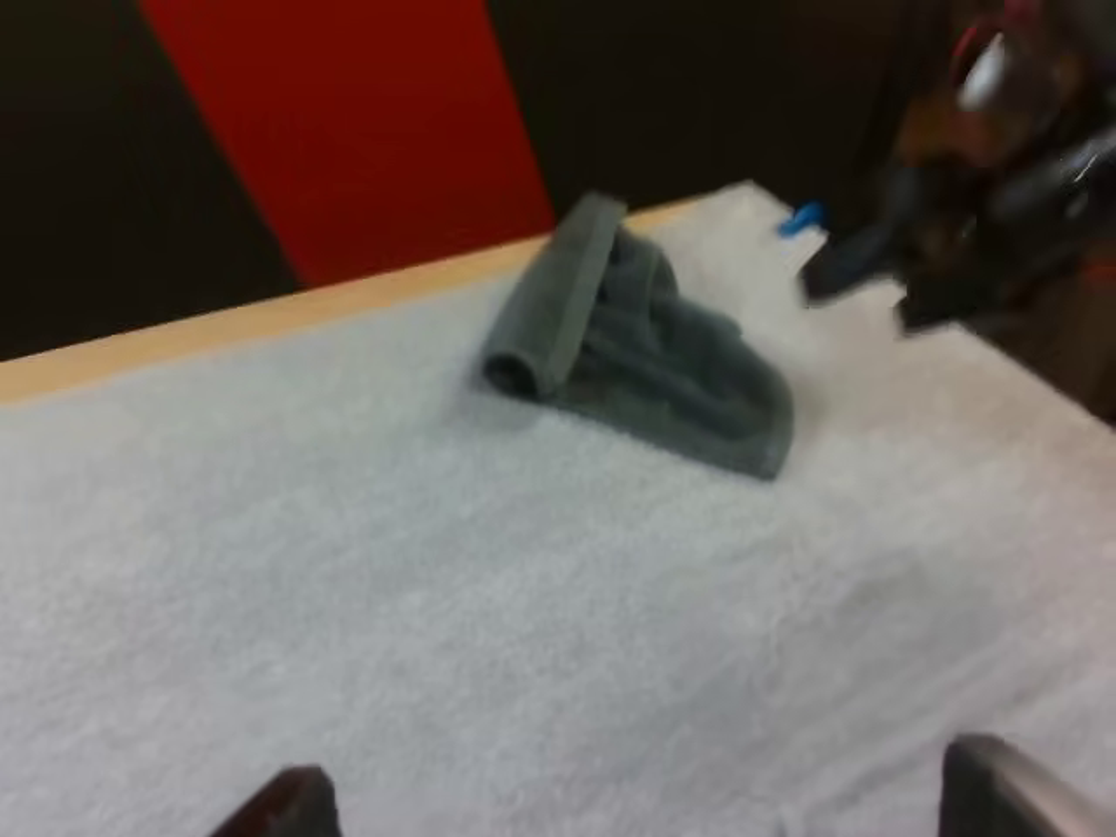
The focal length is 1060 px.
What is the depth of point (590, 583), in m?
0.499
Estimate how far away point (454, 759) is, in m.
0.424
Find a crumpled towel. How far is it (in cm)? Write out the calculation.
Location: (644, 340)
Edge pixels: (518, 281), (786, 381)
Apparent size = sqrt((786 - 518)^2 + (381 - 281)^2) = 286 px
Physical size ≈ 17.5 cm
Distance = focal length * physical size / apparent size = 1060 * 17.5 / 286 = 64.9 cm
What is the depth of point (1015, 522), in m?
0.566
